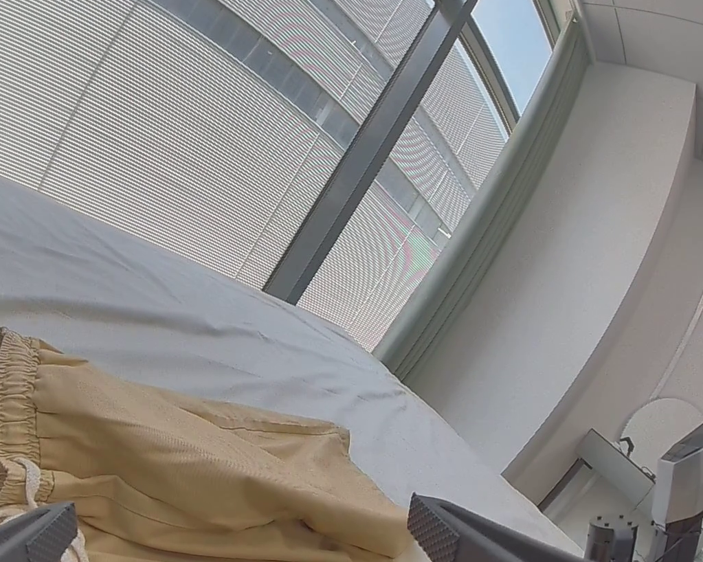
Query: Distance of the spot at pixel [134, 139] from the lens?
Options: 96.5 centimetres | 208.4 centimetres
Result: 96.5 centimetres
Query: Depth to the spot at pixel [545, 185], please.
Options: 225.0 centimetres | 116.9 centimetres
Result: 225.0 centimetres
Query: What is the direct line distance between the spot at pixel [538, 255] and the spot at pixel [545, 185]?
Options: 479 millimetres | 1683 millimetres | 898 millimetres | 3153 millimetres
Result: 479 millimetres
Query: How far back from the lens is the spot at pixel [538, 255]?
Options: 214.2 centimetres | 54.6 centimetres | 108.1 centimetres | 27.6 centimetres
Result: 214.2 centimetres
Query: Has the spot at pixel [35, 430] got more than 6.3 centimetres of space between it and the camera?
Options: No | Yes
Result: Yes
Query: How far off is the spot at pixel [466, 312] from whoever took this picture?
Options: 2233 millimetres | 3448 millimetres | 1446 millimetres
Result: 2233 millimetres
